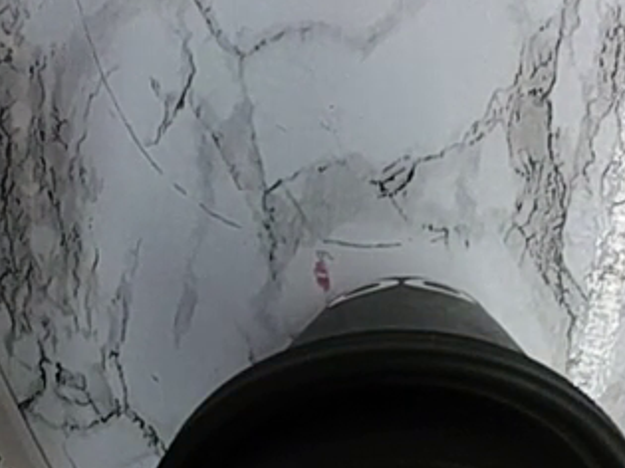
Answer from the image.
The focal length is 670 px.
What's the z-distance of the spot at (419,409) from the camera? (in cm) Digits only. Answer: 8.7
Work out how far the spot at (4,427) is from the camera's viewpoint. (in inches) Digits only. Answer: 8.3
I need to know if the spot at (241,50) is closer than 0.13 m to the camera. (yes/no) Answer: no
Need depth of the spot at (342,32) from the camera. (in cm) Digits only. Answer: 18.9
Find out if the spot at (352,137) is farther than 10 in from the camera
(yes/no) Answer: no
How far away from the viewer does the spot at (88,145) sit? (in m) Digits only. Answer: 0.205
